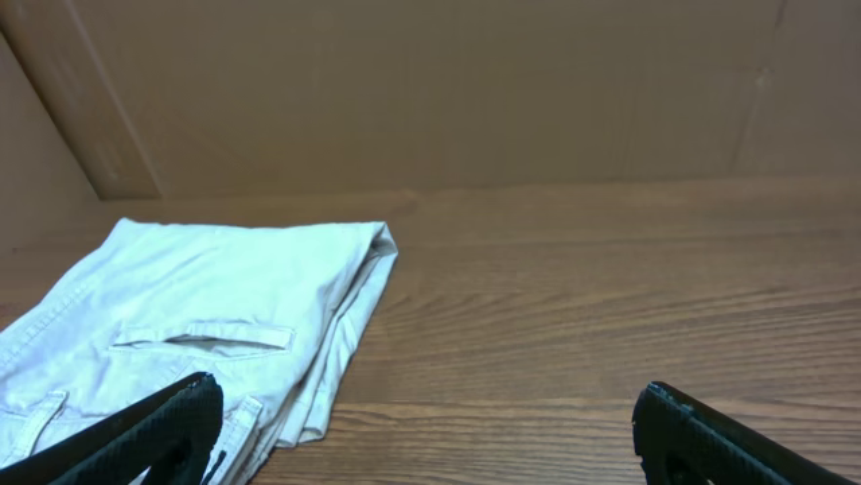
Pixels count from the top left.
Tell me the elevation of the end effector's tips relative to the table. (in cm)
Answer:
The tool tip's height over the table is 16.8 centimetres.
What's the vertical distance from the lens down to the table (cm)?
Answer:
The camera is 24.5 centimetres above the table.
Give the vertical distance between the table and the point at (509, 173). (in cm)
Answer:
Relative to the table, the height of the point at (509, 173) is 1.7 centimetres.
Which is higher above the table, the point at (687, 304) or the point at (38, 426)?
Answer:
Of the point at (687, 304) and the point at (38, 426), the point at (38, 426) is higher.
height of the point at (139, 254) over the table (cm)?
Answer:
Relative to the table, the height of the point at (139, 254) is 4.9 centimetres.
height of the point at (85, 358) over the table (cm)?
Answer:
Relative to the table, the height of the point at (85, 358) is 3.8 centimetres.
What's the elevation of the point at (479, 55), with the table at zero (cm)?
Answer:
Relative to the table, the height of the point at (479, 55) is 17.2 centimetres.
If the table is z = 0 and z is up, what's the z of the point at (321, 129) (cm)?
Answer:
The point at (321, 129) is 9.2 centimetres above the table.
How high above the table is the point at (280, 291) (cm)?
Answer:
Relative to the table, the height of the point at (280, 291) is 4.9 centimetres.
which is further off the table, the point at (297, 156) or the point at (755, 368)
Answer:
Of the point at (297, 156) and the point at (755, 368), the point at (297, 156) is higher.
